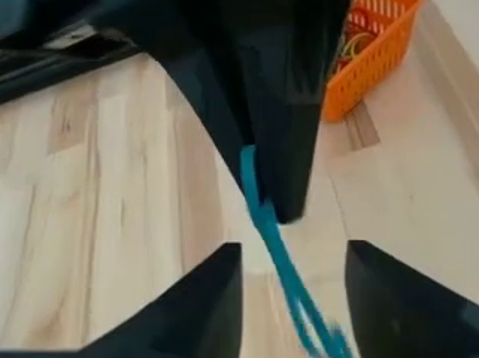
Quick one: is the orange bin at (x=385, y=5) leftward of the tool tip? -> No
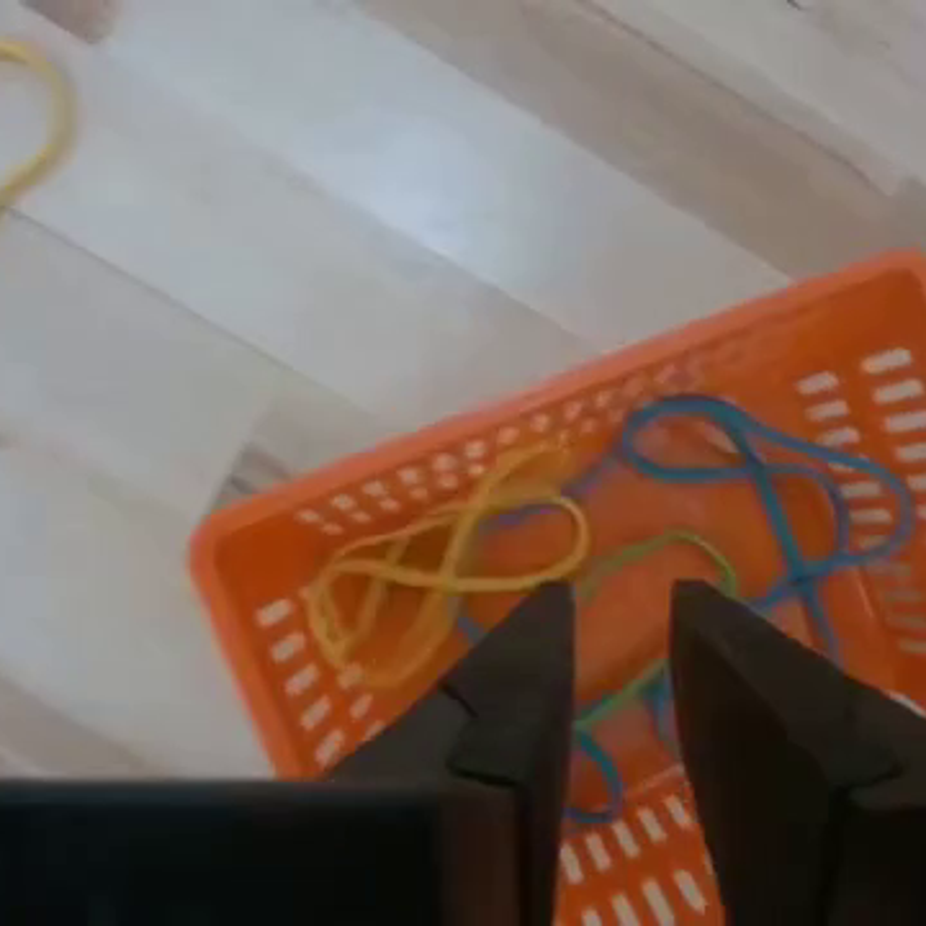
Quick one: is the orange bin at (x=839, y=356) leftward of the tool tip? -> No
